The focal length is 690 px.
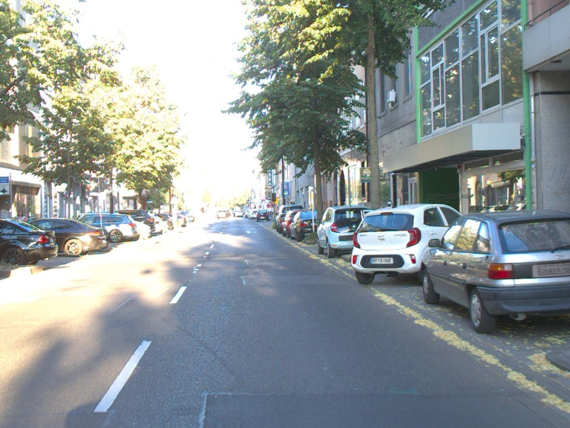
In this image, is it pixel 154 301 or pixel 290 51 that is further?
pixel 290 51

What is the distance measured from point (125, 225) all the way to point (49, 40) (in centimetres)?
2086

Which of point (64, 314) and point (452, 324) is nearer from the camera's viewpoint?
point (452, 324)

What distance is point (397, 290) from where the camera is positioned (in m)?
13.0

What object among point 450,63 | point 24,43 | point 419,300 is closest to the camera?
point 419,300

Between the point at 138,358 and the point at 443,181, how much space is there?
20673mm

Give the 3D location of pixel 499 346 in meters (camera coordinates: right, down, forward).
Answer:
(2.39, 1.40, 7.88)

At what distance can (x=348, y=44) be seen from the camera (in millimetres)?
16885

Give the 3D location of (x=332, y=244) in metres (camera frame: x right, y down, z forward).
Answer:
(1.43, 0.88, 21.26)

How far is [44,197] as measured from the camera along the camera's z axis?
4283 centimetres

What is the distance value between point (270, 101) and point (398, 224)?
18294 millimetres

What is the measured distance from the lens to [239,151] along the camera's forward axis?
98.4 ft

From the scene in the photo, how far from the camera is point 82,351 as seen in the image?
765 centimetres

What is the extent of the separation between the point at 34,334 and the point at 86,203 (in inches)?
1931

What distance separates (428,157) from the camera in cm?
2036

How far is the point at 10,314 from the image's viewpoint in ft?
35.4

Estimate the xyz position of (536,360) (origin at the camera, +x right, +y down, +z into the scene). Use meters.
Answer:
(2.53, 1.40, 7.13)

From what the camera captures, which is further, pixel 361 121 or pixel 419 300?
pixel 361 121

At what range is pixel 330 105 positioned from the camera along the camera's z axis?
2939 cm

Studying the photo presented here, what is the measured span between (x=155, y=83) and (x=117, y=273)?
1365 inches

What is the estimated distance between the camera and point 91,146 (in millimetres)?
29493

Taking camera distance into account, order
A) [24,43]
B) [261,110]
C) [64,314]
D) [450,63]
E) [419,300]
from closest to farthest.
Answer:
[64,314] < [419,300] < [24,43] < [450,63] < [261,110]

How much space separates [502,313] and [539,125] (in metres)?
8.97
